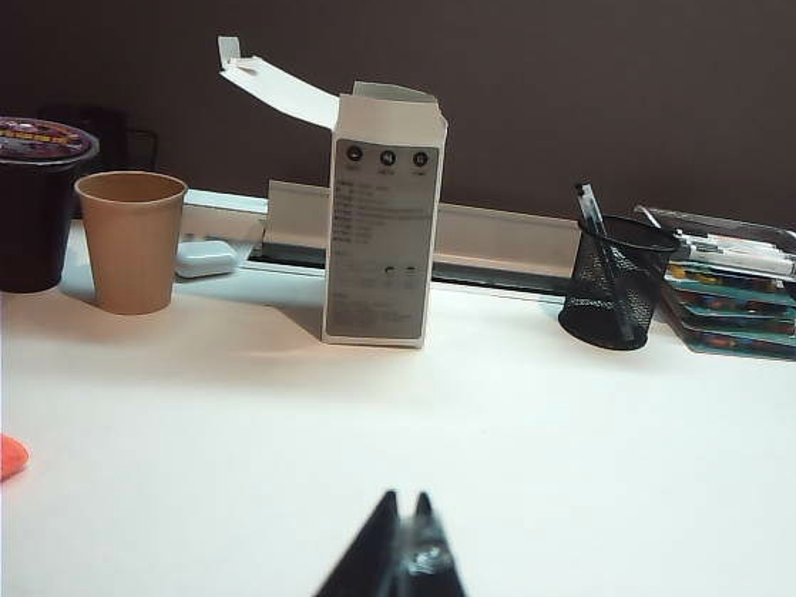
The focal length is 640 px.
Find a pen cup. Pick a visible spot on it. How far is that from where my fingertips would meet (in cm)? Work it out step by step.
Where the fingertips would meet: at (404, 516), depth ≈ 9.5 cm
Pen cup: at (618, 270), depth ≈ 55.3 cm
Ahead = object depth − fingertip depth = 55.3 − 9.5 = 45.8 cm
Right of the fingertips ≈ 13.8 cm
Down from the fingertips ≈ -2.7 cm
Distance = √(ahead² + right² + down²) = √(45.8² + 13.8² + (-2.7)²) = 47.9 cm
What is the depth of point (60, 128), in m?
0.503
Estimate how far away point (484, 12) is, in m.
0.662
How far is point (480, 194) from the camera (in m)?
0.739
